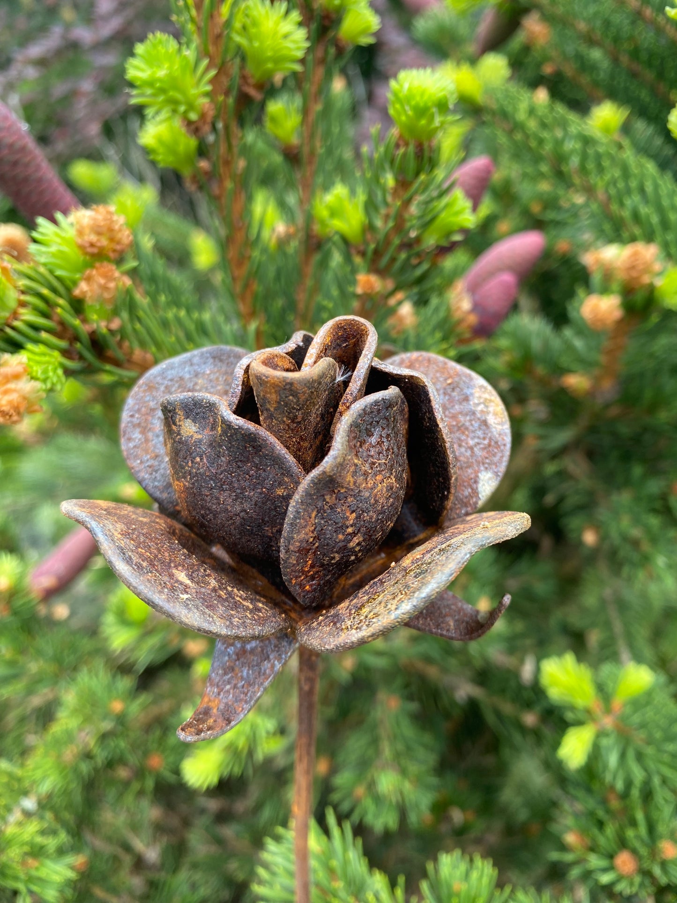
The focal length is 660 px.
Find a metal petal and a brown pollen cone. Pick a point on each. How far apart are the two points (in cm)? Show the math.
Metal petal: at (407, 583), depth ≈ 12.5 cm
Brown pollen cone: at (101, 232), depth ≈ 18.7 cm
Difference across the image ≈ 11.9 cm
Depth difference = 18.7 - 12.5 = 6.2 cm
Straight-line distance = √(difference across the image² + depth difference²) = √(11.9² + 6.2²) = 13.4 cm
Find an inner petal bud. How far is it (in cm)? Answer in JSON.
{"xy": [345, 355], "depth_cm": 15.7}
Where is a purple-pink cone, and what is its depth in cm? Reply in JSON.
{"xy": [501, 277], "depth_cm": 25.1}
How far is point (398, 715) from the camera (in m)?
0.33
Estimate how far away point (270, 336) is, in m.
0.24
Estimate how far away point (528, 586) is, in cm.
35.8
